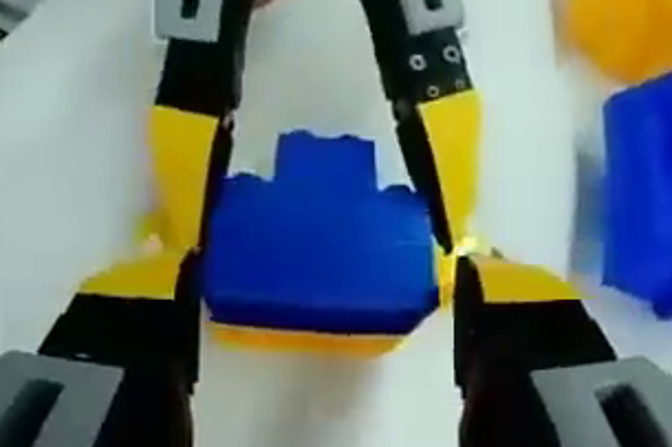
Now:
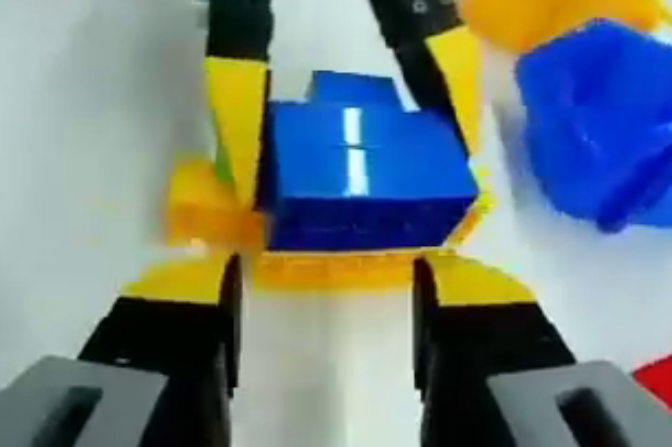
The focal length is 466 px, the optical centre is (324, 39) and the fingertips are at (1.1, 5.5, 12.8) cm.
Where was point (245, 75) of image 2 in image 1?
[192, 134]
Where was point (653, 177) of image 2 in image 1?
out of view
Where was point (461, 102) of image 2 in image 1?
[451, 183]
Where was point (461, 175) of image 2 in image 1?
[421, 277]
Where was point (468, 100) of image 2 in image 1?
[461, 181]
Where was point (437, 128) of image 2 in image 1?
[412, 215]
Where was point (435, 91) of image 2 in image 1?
[424, 166]
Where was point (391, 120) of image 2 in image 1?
[354, 204]
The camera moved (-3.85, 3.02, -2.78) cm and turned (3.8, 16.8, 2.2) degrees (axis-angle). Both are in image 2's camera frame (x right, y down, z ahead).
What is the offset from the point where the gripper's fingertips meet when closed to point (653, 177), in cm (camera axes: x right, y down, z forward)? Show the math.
In image 1: out of view, so can't triangulate
Estimated depth ≈ 18.3 cm
Right of the camera ≈ 16.4 cm
Down from the camera ≈ 6.9 cm
From the fingertips = (right, down, depth) - fingertips = (16.4, 6.9, 18.3) - (1.1, 5.5, 12.8) = (15.3, 1.4, 5.5) cm
Between the fingers? no
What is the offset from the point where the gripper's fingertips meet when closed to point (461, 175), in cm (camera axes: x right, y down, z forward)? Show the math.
In image 1: (421, 277)
Lens distortion: too large to triangulate
Estimated depth ≈ 13.6 cm
Right of the camera ≈ 4.2 cm
Down from the camera ≈ 4.2 cm
From the fingertips = (right, down, depth) - fingertips = (4.2, 4.2, 13.6) - (1.1, 5.5, 12.8) = (3.1, -1.3, 0.8) cm
Between the fingers? maybe
